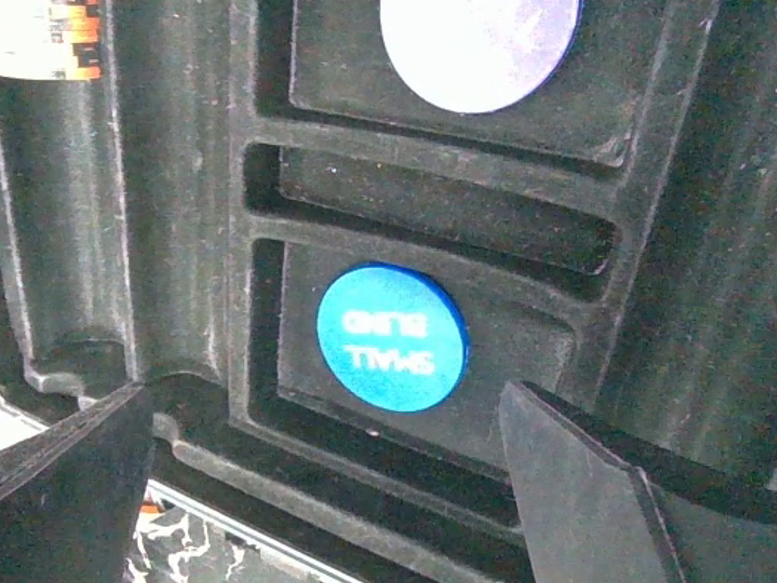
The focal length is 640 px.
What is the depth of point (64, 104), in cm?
21.7
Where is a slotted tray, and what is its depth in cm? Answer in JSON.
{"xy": [199, 170], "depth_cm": 21.0}
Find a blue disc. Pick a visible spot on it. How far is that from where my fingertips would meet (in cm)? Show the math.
Where the fingertips would meet: pixel (303, 386), depth: about 14.9 cm
Blue disc: pixel (394, 336), depth: about 19.5 cm
Ahead = object depth - fingertip depth = 19.5 - 14.9 = 4.6 cm
Right of the fingertips: about 2.5 cm
Down from the fingertips: about -1.0 cm
Total distance = sqrt(ahead^2 + right^2 + down^2) = sqrt(4.6^2 + 2.5^2 + (-1.0)^2) = 5.3 cm
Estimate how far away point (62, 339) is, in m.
0.254
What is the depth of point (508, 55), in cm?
15.0
